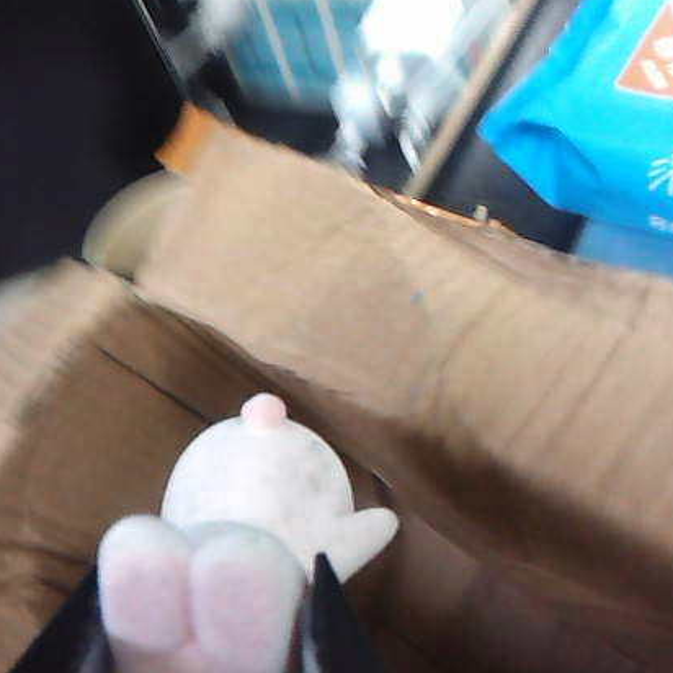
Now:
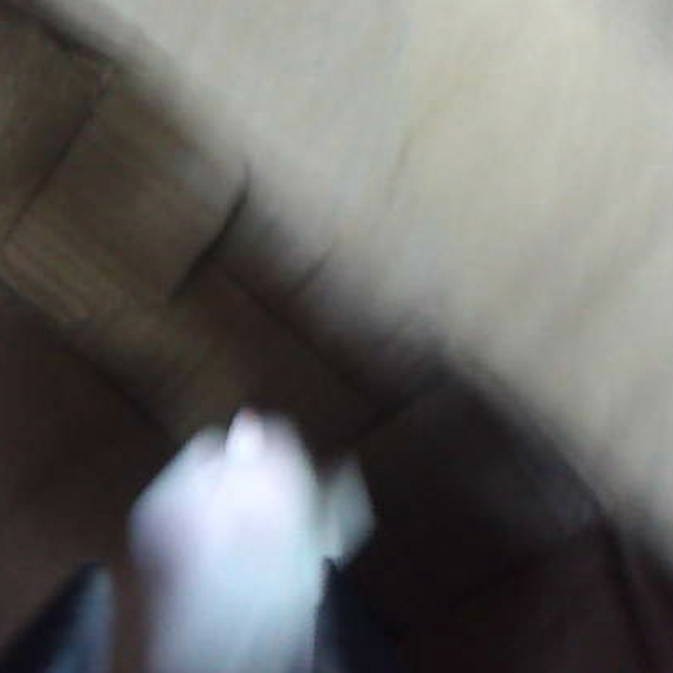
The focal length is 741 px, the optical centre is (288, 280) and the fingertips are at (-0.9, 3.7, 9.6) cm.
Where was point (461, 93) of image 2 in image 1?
[467, 337]
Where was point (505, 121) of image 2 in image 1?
[495, 342]
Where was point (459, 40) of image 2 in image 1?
[462, 318]
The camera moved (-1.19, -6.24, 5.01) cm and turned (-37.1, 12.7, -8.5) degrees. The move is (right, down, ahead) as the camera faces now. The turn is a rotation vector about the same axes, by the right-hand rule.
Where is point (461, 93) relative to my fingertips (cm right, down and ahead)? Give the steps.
Same point in image 1: (467, 337)
Lens distortion: small
Without the rotation = (467, 337) rotated by (37.1, -12.7, 8.5) degrees = (338, -170)
Parallax in y = -170 - 93 = -263 px
Pixels from centre = -170 - 280 = -450 px
Depth = (focal length * move down - pixels from centre * move ahead) / parallax = (741 * (-6.24) - (-450) * 5.01) / (-263) = (-4623.84 - (-2254.5)) / (-263) = -2369.34 / (-263) = 9.0 cm
Right of the camera = (x - centre x) * depth / focal length = (461 - 288) * 9.0 / 741 = 2.1 cm
Down from the camera = (y - centre y) * depth / focal length = (93 - 280) * 9.0 / 741 = -2.3 cm
From the fingertips = (right, down, depth) - fingertips = (2.1, -2.3, 9.0) - (-0.9, 3.7, 9.6) = (3.0, -6.0, -0.6) cm
If I closed now, would that point be between the fingertips? no
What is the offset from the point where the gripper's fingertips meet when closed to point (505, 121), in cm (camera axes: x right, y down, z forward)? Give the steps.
Same point in image 1: (495, 342)
Lens distortion: small
Without the rotation = (495, 342) rotated by (37.1, -12.7, 8.5) degrees = (367, -157)
Parallax in y = -157 - 121 = -278 px
Pixels from centre = -157 - 280 = -437 px
Depth = (focal length * move down - pixels from centre * move ahead) / parallax = (741 * (-6.24) - (-437) * 5.01) / (-278) = (-4623.84 - (-2189.37)) / (-278) = -2434.47 / (-278) = 8.8 cm
Right of the camera = (x - centre x) * depth / focal length = (505 - 288) * 8.8 / 741 = 2.6 cm
Down from the camera = (y - centre y) * depth / focal length = (121 - 280) * 8.8 / 741 = -1.9 cm
From the fingertips = (right, down, depth) - fingertips = (2.6, -1.9, 8.8) - (-0.9, 3.7, 9.6) = (3.5, -5.6, -0.8) cm
If I closed now, would that point be between the fingertips? no
